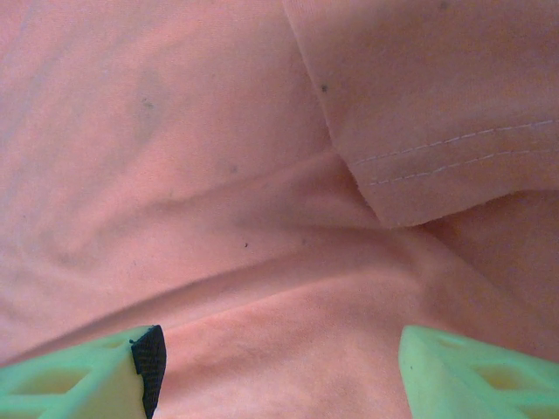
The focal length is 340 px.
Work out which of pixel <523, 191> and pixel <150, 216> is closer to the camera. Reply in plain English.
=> Closer: pixel <523, 191>
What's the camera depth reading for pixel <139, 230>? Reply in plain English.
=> The depth is 16.2cm.
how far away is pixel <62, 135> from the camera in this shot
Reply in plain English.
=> Close to 18.7cm.
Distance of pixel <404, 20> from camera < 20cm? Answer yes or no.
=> yes
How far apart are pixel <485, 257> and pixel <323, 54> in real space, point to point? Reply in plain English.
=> Looks like 7.4cm.
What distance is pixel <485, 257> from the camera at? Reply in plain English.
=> About 9.7cm from the camera.
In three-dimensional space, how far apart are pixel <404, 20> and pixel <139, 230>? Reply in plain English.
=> Straight line: 13.6cm.
